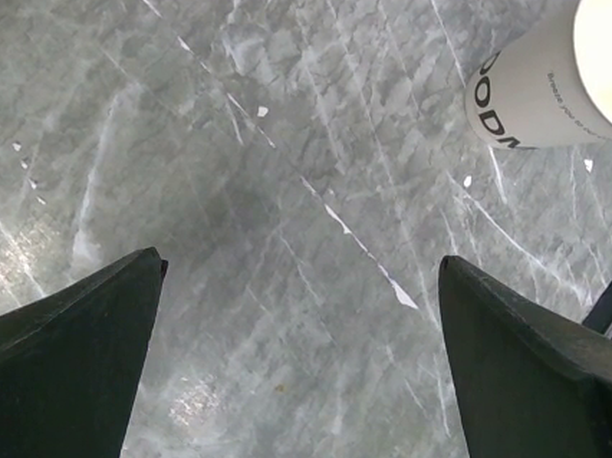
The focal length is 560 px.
Guess how far the point at x=606, y=363 is from the lens.
a) 0.079 m
b) 0.339 m
c) 0.128 m
d) 0.208 m
a
Guess how far the point at x=592, y=381 is from the lens.
a) 0.071 m
b) 0.044 m
c) 0.017 m
d) 0.027 m
a
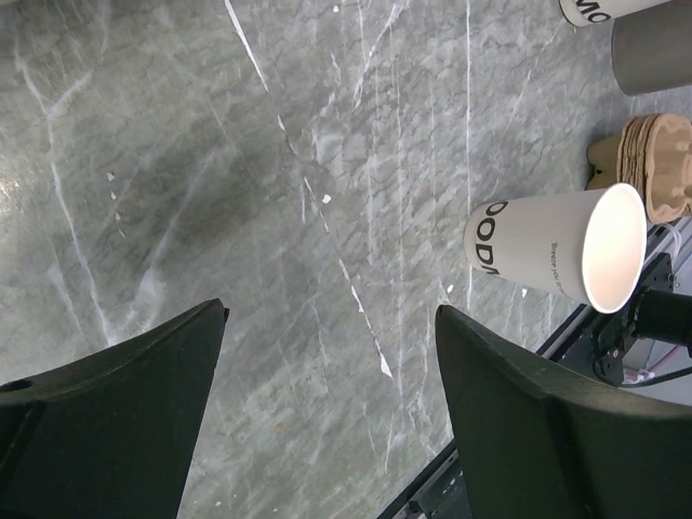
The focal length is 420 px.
Guess how far the point at x=585, y=300 is from the lens.
a) 0.393 m
b) 0.552 m
c) 0.776 m
d) 0.280 m
d
Guess how far the point at x=541, y=385 is from the lens.
a) 0.079 m
b) 0.144 m
c) 0.043 m
a
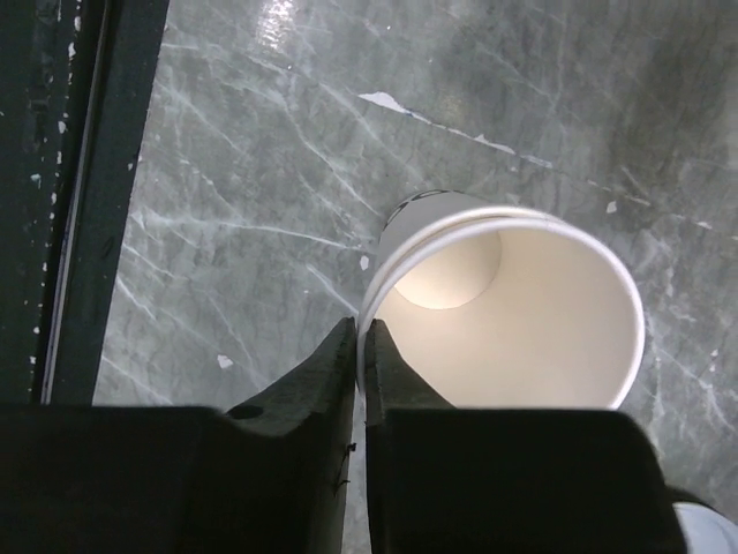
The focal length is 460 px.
Guess how far the point at x=663, y=443 is from the lens.
a) 0.870 m
b) 1.478 m
c) 0.302 m
d) 0.513 m
c
Guess how far the point at x=521, y=45 is from the lens.
a) 0.062 m
b) 0.229 m
c) 0.119 m
d) 0.032 m
b
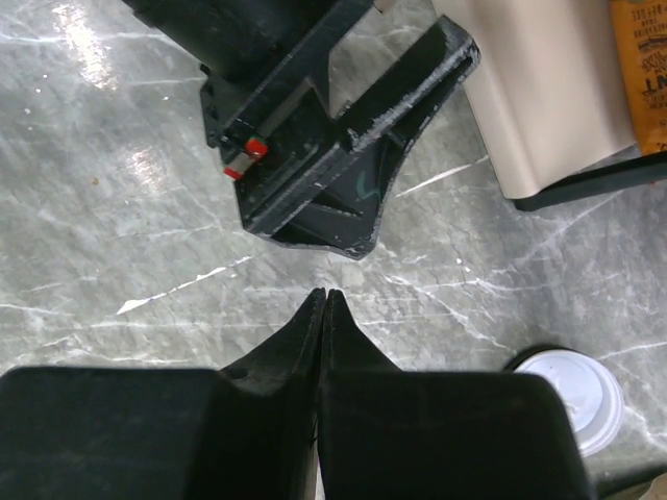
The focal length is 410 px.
Guess how far the point at x=320, y=316 is from the lens.
a) 0.221 m
b) 0.114 m
b
Guess how far the point at x=456, y=82 is from the lens.
a) 0.133 m
b) 0.074 m
a
